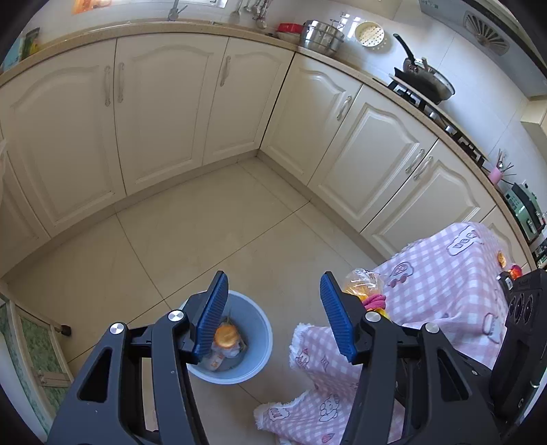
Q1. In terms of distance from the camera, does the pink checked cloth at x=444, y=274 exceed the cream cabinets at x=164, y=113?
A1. no

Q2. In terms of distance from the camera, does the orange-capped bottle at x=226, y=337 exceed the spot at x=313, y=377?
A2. yes

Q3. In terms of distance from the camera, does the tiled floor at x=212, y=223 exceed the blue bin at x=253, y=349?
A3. yes

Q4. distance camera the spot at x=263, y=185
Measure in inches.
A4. ~48 in

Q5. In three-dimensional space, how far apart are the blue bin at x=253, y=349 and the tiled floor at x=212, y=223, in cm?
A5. ~59 cm

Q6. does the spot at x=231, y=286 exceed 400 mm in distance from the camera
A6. yes

